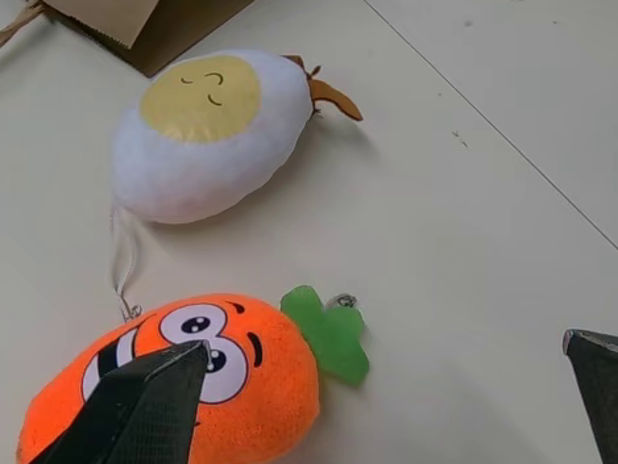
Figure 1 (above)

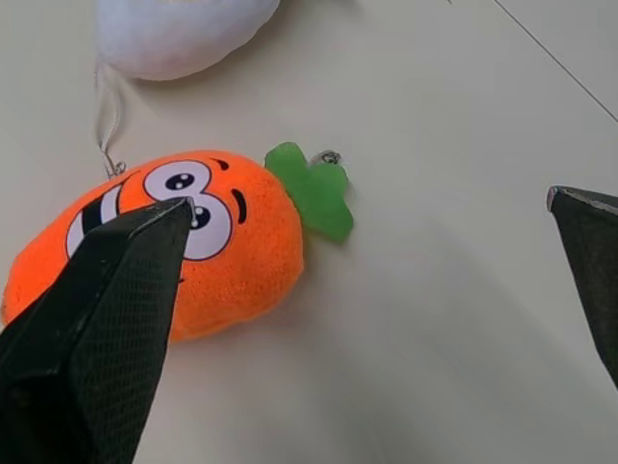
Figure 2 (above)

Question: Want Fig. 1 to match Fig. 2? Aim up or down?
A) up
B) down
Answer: B) down

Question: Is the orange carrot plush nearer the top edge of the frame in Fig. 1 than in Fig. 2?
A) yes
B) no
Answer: B) no

